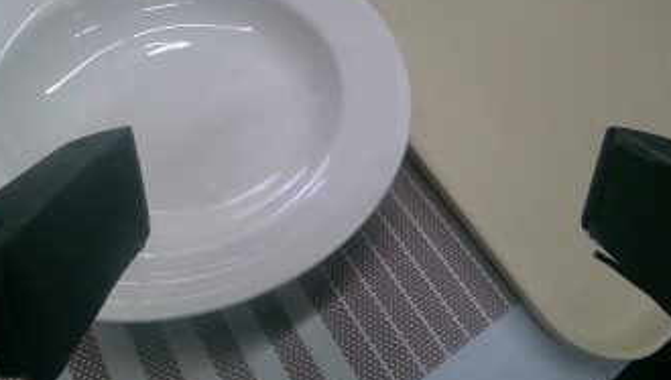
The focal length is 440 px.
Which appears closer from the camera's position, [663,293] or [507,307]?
[663,293]

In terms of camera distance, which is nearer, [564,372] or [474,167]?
[564,372]

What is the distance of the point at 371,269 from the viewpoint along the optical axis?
197 millimetres

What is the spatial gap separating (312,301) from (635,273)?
13.0 cm

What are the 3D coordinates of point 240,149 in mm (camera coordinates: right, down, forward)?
(-45, -19, 209)

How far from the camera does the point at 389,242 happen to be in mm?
204

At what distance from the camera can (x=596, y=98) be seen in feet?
0.841

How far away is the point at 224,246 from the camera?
6.78 inches

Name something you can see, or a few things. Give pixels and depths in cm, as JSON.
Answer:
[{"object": "white deep plate", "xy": [161, 100], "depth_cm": 21.6}, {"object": "empty beige tray", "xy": [558, 92], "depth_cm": 25.5}, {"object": "striped placemat", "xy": [344, 336], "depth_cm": 18.2}]

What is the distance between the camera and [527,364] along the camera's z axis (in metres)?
0.188

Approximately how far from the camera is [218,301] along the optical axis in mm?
151

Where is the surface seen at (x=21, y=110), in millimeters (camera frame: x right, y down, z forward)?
(-141, -36, 195)

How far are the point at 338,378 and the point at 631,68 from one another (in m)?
0.259

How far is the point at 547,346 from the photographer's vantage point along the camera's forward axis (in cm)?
19.3

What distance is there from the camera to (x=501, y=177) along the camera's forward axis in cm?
22.6

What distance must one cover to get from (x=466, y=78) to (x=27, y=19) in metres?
0.225

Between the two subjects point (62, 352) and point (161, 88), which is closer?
point (62, 352)

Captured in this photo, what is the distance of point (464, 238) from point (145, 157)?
0.154 meters
